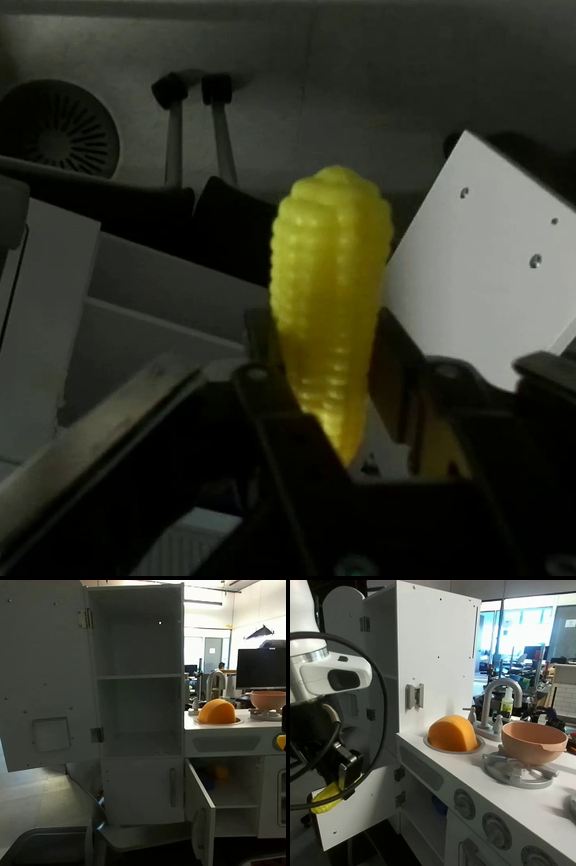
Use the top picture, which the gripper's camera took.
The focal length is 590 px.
further back: point x=40, y=522 or the yellow corn cob seen at x=335, y=257: yellow corn cob seen at x=335, y=257
camera range to point x=272, y=25 (metres): 0.960
line length the yellow corn cob seen at x=335, y=257 to point x=296, y=90 (metres): 0.936
point x=40, y=522 ↔ point x=245, y=173 distance (metres): 1.038
point x=398, y=191 z-depth (metres): 1.142
point x=36, y=303 depth value (metres): 0.427
point x=72, y=157 depth (from camera) (metres): 1.031
